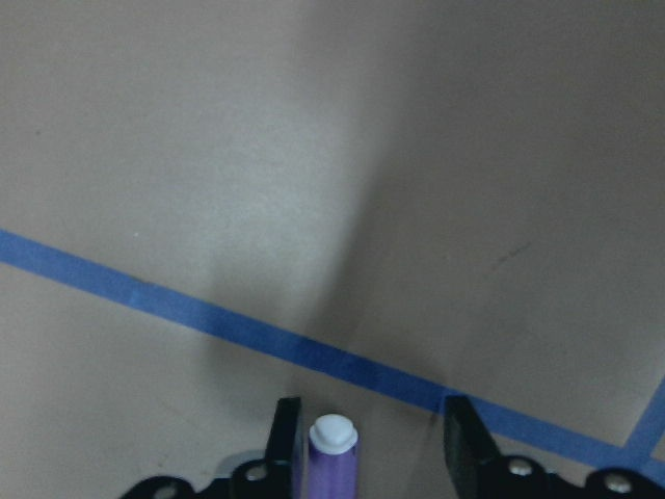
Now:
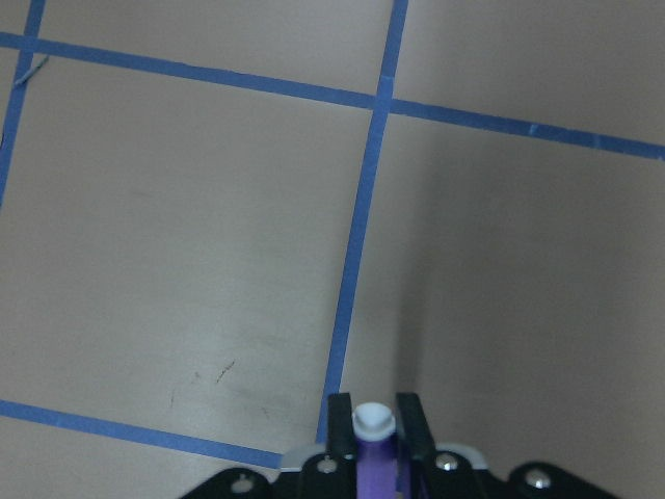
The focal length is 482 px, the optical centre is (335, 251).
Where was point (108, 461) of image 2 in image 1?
[229, 387]
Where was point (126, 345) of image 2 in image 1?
[299, 163]
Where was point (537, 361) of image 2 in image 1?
out of view
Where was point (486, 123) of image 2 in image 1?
out of view
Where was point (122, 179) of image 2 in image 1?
out of view
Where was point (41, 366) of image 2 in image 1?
[99, 174]
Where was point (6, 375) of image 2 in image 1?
[20, 181]
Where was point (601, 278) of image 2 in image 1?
out of view
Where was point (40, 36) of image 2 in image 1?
out of view
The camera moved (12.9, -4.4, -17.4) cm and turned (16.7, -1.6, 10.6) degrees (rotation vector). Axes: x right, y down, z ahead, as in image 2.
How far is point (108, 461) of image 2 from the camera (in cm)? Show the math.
In image 1: (229, 387)
Lens distortion: small
Corrected for the turn = (229, 387) rotated by (-16.7, 1.6, -10.6) degrees = (273, 575)
Disparity in x = 273 - 108 = 165 px
Pixels from centre = 273 - 335 = -62 px
Depth = (focal length × move right - pixels from centre × move ahead) / disparity = (482 × 12.9 - (-62) × (-17.4)) / 165 = (6217.8 - 1078.8) / 165 = 5139 / 165 = 31.1 cm
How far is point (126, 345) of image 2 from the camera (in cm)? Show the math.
In image 1: (299, 163)
Lens distortion: small
Corrected for the turn = (299, 163) rotated by (-16.7, 1.6, -10.6) degrees = (310, 311)
Disparity in x = 310 - 126 = 184 px
Pixels from centre = 310 - 335 = -25 px
Depth = (focal length × move right - pixels from centre × move ahead) / disparity = (482 × 12.9 - (-25) × (-17.4)) / 184 = (6217.8 - 435) / 184 = 5782.8 / 184 = 31.4 cm
